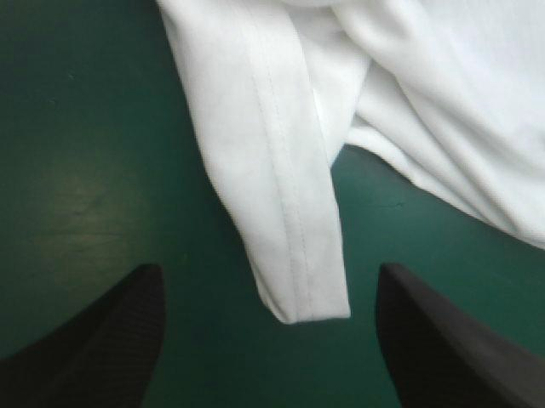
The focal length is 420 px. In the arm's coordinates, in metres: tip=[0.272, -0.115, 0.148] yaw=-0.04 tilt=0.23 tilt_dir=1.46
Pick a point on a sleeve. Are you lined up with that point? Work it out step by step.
Sleeve: at (293, 246)
Spot straight below the gripper: (270, 247)
Error right in the picture ~ 0.009 m
Error up in the picture ~ -0.001 m
Picture right, in the arm's axes = (cos(yaw), sin(yaw)) = (cos(-0.04), sin(-0.04)) = (0.999, -0.040)
Picture up, in the arm's axes = (-sin(yaw), cos(yaw)) = (0.040, 0.999)
Move = error right * picture right + error up * picture up = 0.009 * (0.999, -0.040) + (-0.001) * (0.040, 0.999) = (0.009, -0.001) m
New position = tip + move = (0.272, -0.115) + (0.009, -0.001) = (0.281, -0.116) m
Distance to move = sqrt(0.009**2 + (-0.001)**2) = 0.009 m
Lined up (within 0.02 m)? 0.009 < 0.02, so yes
